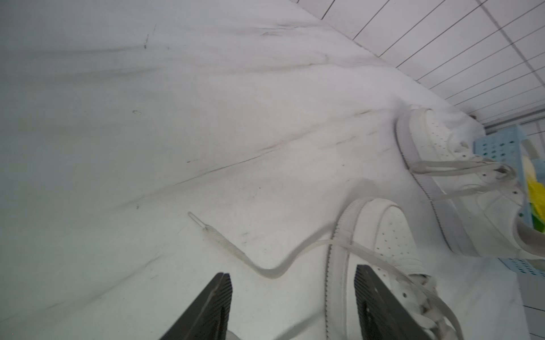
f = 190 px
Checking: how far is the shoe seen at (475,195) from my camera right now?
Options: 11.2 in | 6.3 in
11.2 in
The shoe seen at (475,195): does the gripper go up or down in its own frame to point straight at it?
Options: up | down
down
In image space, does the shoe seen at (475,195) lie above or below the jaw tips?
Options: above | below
above
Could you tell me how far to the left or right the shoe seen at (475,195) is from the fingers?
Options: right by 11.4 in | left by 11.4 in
right by 11.4 in
